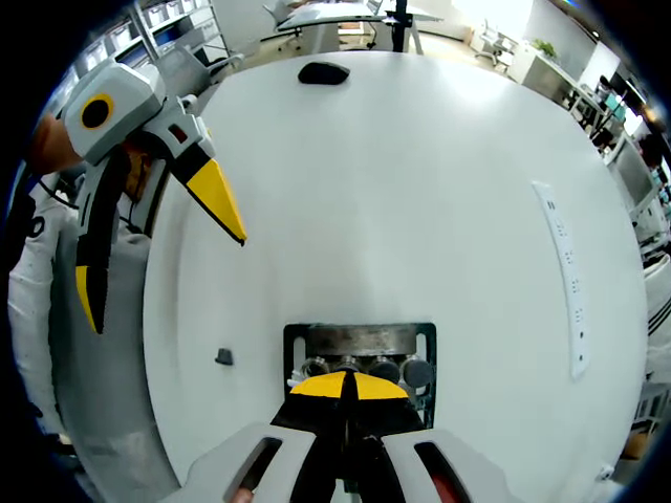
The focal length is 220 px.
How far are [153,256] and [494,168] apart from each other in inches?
19.40

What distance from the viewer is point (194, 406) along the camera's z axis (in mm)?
172

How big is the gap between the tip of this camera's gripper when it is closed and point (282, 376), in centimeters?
9.4

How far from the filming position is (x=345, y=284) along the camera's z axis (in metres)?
0.206

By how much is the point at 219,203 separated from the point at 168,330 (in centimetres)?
20.5

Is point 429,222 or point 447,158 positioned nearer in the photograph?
point 429,222

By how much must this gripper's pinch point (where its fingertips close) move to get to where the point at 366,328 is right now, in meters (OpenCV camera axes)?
(0.011, -0.019, 0.027)

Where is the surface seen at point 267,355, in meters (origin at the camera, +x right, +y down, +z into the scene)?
(-0.073, 0.083, 0.189)

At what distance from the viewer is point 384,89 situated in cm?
29.2

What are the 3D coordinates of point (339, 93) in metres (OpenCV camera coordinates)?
(-0.010, -0.291, 0.289)

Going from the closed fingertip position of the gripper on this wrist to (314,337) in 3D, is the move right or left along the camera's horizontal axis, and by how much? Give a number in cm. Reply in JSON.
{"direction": "left", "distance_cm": 2.6}

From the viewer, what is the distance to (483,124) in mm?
270

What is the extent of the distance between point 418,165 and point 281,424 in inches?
10.97

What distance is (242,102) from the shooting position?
0.301 metres

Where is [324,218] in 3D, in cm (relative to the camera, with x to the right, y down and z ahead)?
(-2.1, -5.0, 22.4)

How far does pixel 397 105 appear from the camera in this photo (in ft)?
0.909

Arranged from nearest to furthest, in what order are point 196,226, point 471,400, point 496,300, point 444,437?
point 444,437, point 471,400, point 496,300, point 196,226

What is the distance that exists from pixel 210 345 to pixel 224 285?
66 millimetres

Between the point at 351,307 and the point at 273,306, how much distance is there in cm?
7.5

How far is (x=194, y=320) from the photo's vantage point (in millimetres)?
199

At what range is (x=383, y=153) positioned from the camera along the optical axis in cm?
24.7

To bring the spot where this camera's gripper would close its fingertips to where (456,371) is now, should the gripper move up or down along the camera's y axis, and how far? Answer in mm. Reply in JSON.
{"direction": "down", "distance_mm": 39}

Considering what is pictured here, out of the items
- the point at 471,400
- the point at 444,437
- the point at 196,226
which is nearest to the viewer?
the point at 444,437

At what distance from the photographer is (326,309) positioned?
20.0 cm

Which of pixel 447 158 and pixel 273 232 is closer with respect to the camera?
pixel 273 232

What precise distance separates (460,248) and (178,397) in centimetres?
36.5

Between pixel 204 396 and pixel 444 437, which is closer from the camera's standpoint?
pixel 444 437
